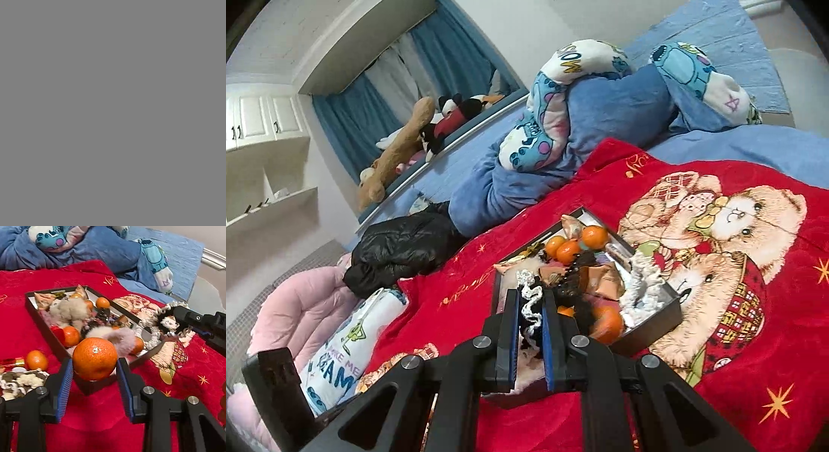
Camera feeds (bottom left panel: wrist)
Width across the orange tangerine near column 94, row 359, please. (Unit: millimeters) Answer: 36 mm
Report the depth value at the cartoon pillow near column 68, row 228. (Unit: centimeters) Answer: 65.6 cm
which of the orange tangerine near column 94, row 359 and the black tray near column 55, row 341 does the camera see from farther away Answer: the black tray
